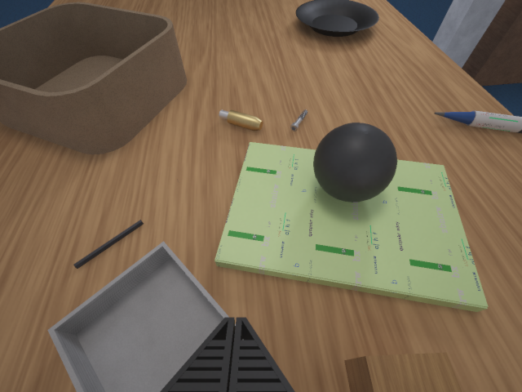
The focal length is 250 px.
Question: Does the marker at (486, 120) appear deeper in the image than the book at (351, 237)?
Answer: Yes

Question: What's the camera depth reading for the bin at (76, 60)?
Answer: About 388 millimetres from the camera.

Question: Identify the one closer to the camera: the bolt at (298, 120) or the tray at (137, 327).
Answer: That's the tray.

Question: Identify the one closer to the camera: the ball at (354, 161) or the plug at (242, 119).
Answer: I'd say the ball.

